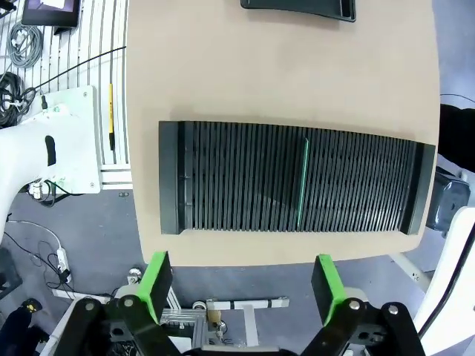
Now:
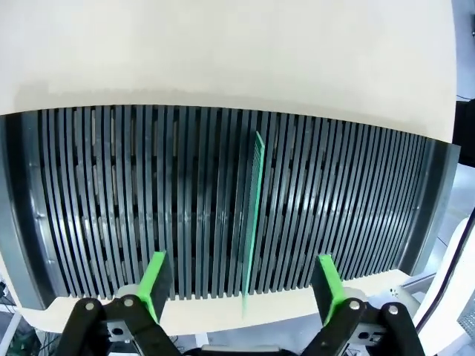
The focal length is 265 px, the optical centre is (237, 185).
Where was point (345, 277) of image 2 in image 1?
[360, 230]
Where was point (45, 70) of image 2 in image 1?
[192, 101]
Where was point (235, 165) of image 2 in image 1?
[295, 155]
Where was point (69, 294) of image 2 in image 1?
[193, 226]
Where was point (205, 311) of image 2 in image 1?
[273, 247]
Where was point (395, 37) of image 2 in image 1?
[388, 79]
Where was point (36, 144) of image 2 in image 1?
[191, 139]
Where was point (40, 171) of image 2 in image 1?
[192, 153]
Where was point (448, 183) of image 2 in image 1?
[427, 170]
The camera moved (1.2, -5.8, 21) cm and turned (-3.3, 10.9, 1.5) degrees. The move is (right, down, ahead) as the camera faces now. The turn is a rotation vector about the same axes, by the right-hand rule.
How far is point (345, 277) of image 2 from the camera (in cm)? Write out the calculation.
Match in image 1: (360, 230)
Lens distortion: too large to triangulate
Estimated depth ≈ 28.5 cm
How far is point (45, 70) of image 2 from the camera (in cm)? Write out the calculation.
Match in image 1: (192, 101)
Lens distortion: too large to triangulate
Estimated depth ≈ 16.8 cm
